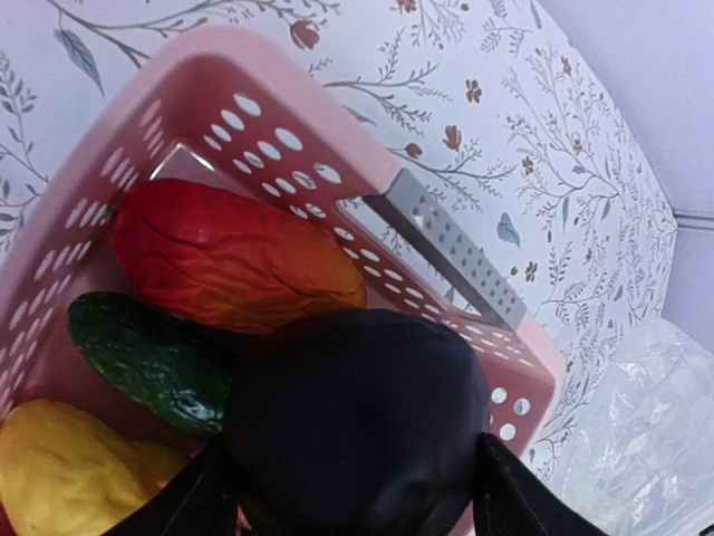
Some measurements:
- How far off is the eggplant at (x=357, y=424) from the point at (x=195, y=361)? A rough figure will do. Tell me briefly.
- roughly 7 cm
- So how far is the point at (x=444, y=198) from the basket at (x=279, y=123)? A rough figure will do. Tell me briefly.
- About 14 cm apart.
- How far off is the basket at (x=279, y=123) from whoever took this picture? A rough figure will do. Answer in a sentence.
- The basket at (x=279, y=123) sits about 9 cm away.
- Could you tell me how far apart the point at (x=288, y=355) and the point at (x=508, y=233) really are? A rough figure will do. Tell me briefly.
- Around 21 cm.
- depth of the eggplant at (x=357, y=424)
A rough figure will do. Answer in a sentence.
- It's roughly 7 cm from the lens.
